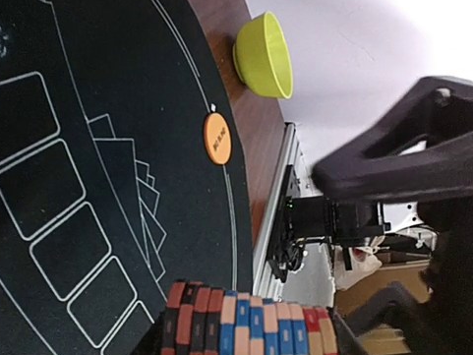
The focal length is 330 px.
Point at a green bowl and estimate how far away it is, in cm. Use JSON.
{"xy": [266, 55], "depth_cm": 34.9}
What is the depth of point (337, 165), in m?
0.09
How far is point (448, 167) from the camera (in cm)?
7.6
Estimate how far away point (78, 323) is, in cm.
13.7
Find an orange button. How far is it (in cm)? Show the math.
Pixel: (217, 137)
Opposite edges: (214, 112), (220, 164)
Size in the image = √((220 - 214)² + (164 - 112)²) = 52 px
True size ≈ 4.9 cm
Depth = focal length × true size / size in the image = 330 × 4.9 / 52 = 31.1 cm
